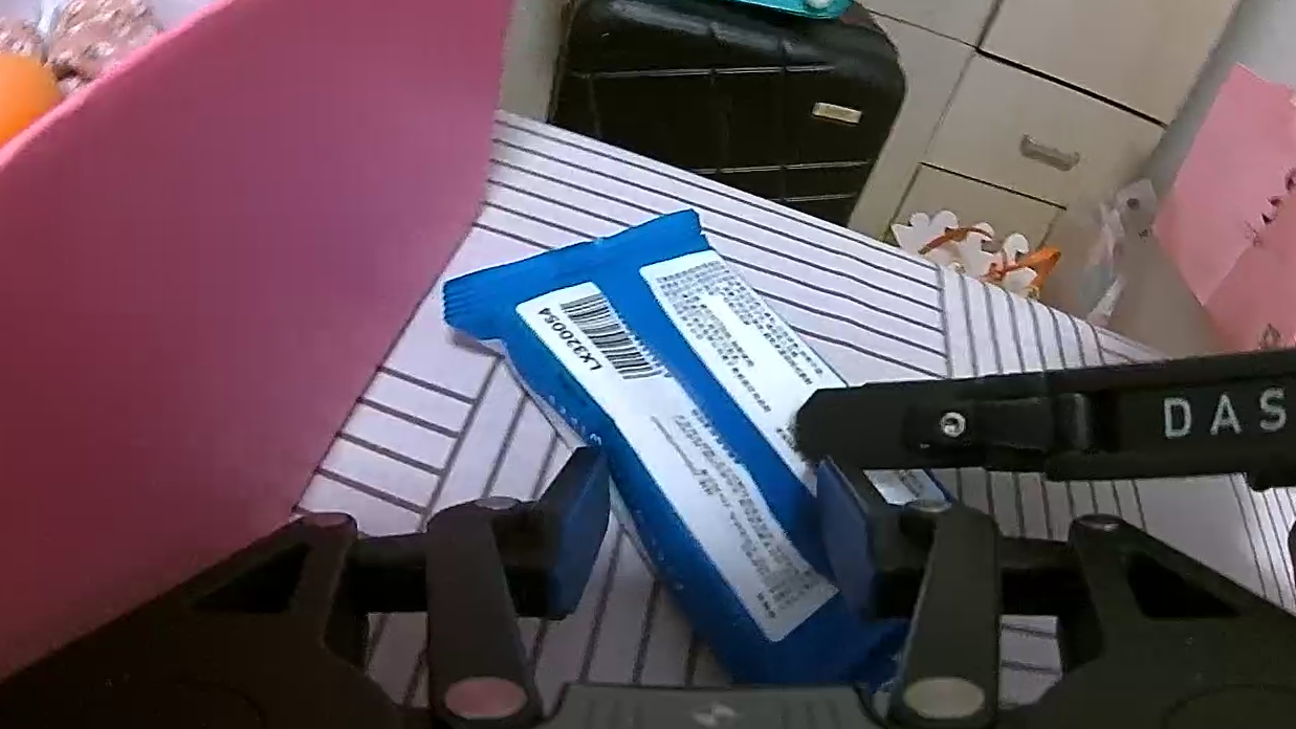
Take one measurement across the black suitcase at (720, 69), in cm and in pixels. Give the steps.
Real size ≈ 33.9 cm
Opposite edges: (564, 14), (888, 129)
Size in pixels = √((888 - 564)² + (129 - 14)²) = 344 px
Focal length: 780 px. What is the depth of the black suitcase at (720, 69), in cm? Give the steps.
Distance from the camera = focal length · real size / size in pixels = 780 · 33.9 / 344 = 76.9 cm
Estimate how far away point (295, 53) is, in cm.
8.9
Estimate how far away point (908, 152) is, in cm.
103.4
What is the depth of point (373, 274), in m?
0.15
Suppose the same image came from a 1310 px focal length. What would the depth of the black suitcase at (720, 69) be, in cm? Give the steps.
Distance from the camera = focal length · real size / size in pixels = 1310 · 33.9 / 344 = 129.1 cm
